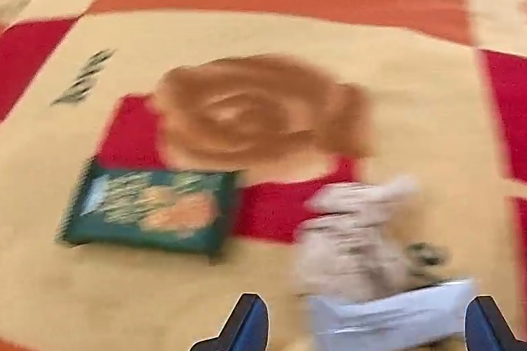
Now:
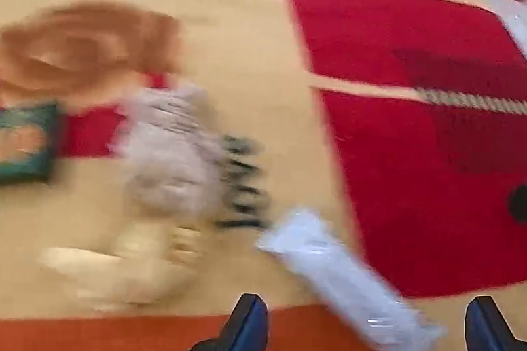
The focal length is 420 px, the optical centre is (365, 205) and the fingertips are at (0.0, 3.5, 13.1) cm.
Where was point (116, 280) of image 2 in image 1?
out of view
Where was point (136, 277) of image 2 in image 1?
out of view
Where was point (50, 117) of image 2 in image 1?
[223, 188]
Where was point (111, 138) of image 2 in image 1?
[289, 224]
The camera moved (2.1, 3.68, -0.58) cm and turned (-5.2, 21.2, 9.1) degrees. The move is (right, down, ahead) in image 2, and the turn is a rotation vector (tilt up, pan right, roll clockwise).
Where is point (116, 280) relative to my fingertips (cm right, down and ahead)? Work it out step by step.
Match in image 1: out of view, so can't triangulate
Estimated depth ≈ 13.8 cm
Right of the camera ≈ -9.5 cm
Down from the camera ≈ 2.9 cm
Offset = (right, down, depth) - fingertips = (-9.5, 2.9, 13.8) - (0.0, 3.5, 13.1) = (-9.5, -0.6, 0.7) cm
Would closing now pinch that exact spot? no
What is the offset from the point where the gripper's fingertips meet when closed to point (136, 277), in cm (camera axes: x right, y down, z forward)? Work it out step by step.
Match in image 1: out of view, so can't triangulate
Estimated depth ≈ 14.2 cm
Right of the camera ≈ -8.8 cm
Down from the camera ≈ 2.8 cm
Offset = (right, down, depth) - fingertips = (-8.8, 2.8, 14.2) - (0.0, 3.5, 13.1) = (-8.8, -0.7, 1.1) cm
Would closing now pinch that exact spot? no
